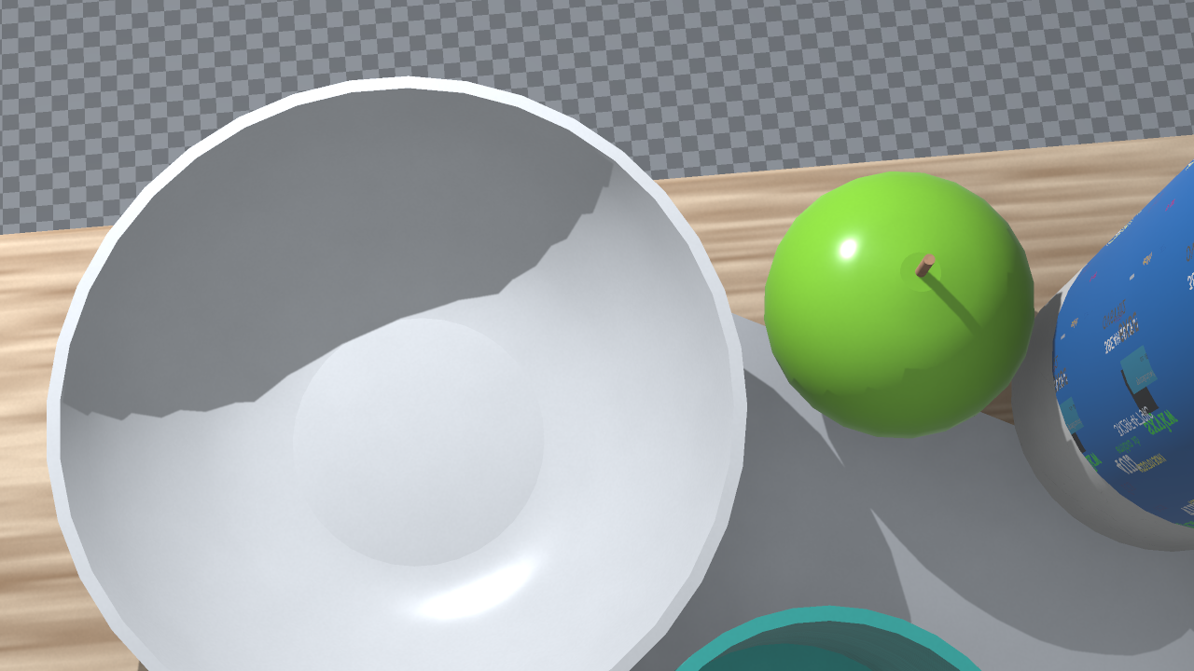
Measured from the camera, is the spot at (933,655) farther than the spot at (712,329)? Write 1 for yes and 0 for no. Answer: 0
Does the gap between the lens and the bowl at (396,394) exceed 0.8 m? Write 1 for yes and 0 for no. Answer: 0
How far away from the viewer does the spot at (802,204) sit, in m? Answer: That's 0.443 m.
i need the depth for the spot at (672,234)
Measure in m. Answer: Roughly 0.389 m.
